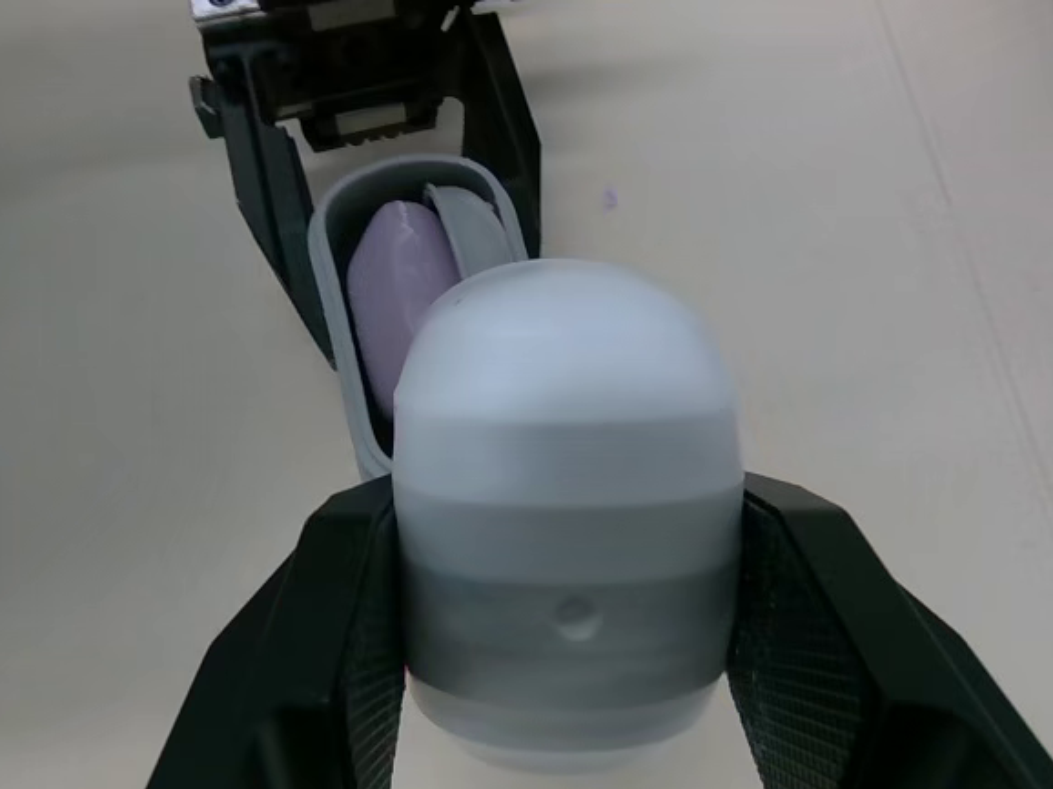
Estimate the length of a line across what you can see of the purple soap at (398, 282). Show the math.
True size ~ 3.5 cm
Endpoints: (361, 358), (433, 213)
Size in pixels = sqrt((433 - 361)**2 + (358 - 213)**2) = 162 px
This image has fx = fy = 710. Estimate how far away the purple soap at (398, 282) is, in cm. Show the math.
Depth = focal length * true size / size in pixels = 710 * 3.5 / 162 = 15.3 cm
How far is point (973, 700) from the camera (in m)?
0.059
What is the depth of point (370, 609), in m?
0.069
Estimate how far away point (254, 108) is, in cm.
16.2
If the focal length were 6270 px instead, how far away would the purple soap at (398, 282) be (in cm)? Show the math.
Depth = focal length * true size / size in pixels = 6270 * 3.5 / 162 = 135.5 cm
